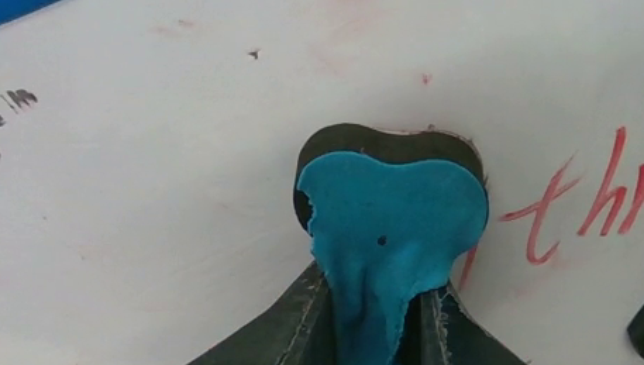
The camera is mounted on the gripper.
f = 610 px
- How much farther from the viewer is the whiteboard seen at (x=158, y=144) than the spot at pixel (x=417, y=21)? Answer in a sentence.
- Depth-wise, the whiteboard seen at (x=158, y=144) exceeds the spot at pixel (x=417, y=21) by 2.2cm.
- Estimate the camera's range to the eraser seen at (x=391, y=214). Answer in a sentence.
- The range from the camera to the eraser seen at (x=391, y=214) is 11.5cm.
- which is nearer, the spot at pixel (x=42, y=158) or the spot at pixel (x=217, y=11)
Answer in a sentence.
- Between the spot at pixel (x=42, y=158) and the spot at pixel (x=217, y=11), the one that comes first in depth is the spot at pixel (x=217, y=11).
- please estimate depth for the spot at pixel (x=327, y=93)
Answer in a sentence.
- From the lens, the spot at pixel (x=327, y=93) is about 12.8cm away.
